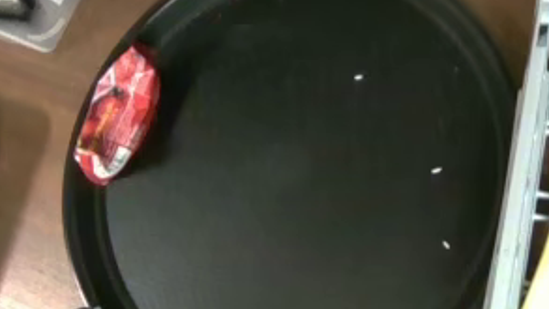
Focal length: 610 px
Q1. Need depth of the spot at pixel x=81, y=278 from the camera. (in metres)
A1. Depth: 0.506 metres.

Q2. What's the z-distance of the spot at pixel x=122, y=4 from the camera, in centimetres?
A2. The camera is 58.3 centimetres from the spot at pixel x=122, y=4.

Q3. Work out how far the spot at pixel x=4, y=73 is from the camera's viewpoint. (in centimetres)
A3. Maybe 61.2 centimetres.

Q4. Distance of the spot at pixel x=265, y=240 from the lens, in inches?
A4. It's 18.7 inches away.

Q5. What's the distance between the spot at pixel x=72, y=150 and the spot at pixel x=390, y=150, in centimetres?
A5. approx 26.1 centimetres

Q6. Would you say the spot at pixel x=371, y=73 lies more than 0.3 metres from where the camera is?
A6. yes

